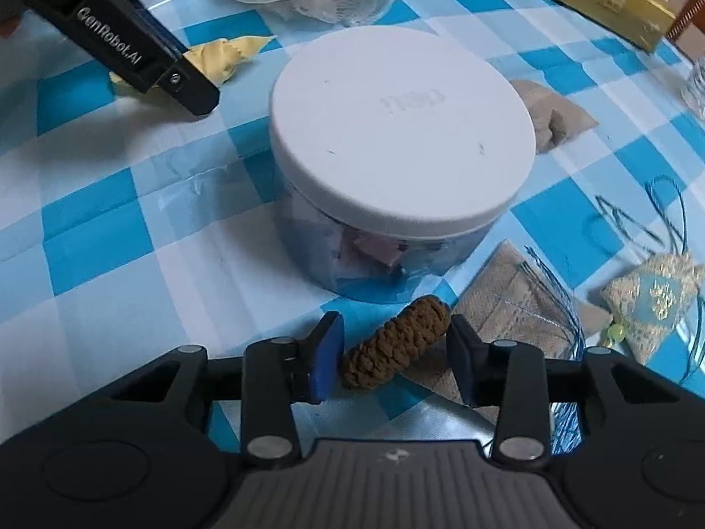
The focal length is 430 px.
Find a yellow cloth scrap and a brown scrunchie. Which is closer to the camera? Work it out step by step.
Yellow cloth scrap: pixel (216, 58), depth ≈ 20.1 cm
Brown scrunchie: pixel (422, 322), depth ≈ 14.5 cm
Comparison: 14.5 < 20.1
Closer to the camera: brown scrunchie
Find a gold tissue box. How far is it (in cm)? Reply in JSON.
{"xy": [610, 1], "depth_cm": 35.4}
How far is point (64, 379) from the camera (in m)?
0.127
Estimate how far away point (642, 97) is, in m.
0.324
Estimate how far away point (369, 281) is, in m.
0.159
